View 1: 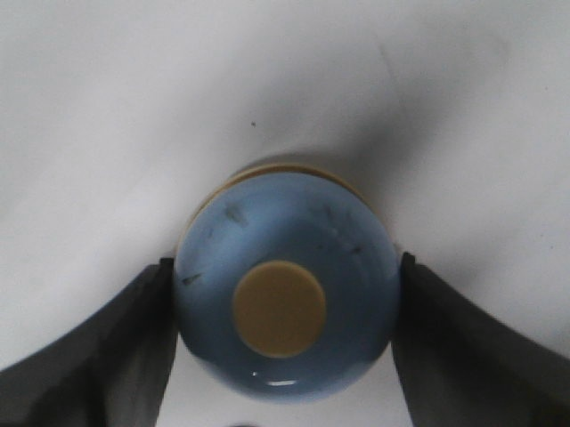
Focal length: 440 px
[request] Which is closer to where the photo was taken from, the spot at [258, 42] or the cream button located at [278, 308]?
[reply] the cream button located at [278, 308]
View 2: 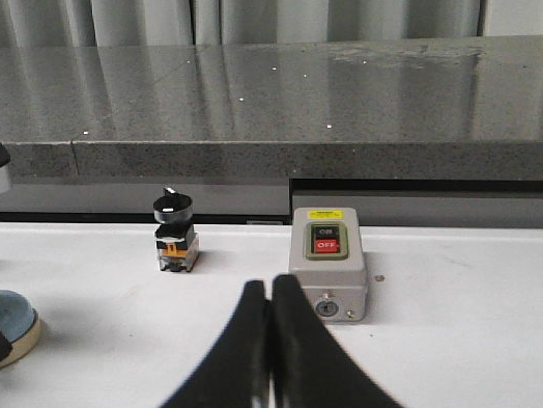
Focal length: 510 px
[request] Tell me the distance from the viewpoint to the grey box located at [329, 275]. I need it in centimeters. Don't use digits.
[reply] thirty-eight centimetres
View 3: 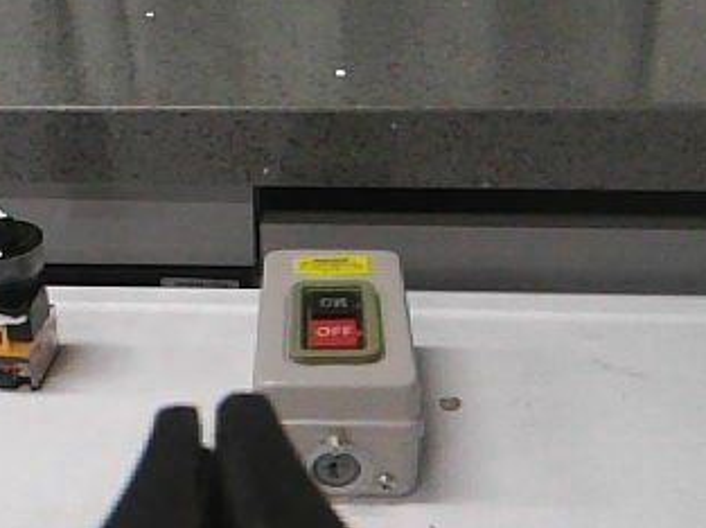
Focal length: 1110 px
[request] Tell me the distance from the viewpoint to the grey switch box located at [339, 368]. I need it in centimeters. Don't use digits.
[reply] thirty-nine centimetres
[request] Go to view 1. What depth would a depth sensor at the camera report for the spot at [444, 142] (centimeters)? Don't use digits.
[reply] thirteen centimetres
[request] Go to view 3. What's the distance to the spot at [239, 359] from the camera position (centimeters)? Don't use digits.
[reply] forty-nine centimetres
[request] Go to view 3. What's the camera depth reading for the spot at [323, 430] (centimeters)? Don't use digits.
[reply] thirty-nine centimetres
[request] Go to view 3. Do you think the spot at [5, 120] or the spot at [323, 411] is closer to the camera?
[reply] the spot at [323, 411]
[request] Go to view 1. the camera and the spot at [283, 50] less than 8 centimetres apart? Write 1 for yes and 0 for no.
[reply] 0
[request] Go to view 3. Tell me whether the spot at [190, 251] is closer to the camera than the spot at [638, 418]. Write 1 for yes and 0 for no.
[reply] 0
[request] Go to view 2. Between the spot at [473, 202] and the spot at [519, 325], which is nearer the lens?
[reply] the spot at [519, 325]
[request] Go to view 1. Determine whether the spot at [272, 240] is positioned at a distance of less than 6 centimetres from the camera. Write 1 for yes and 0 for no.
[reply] 0
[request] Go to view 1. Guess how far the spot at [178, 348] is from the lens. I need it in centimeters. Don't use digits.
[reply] thirteen centimetres
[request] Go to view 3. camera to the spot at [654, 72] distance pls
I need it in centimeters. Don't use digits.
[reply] fifty-three centimetres
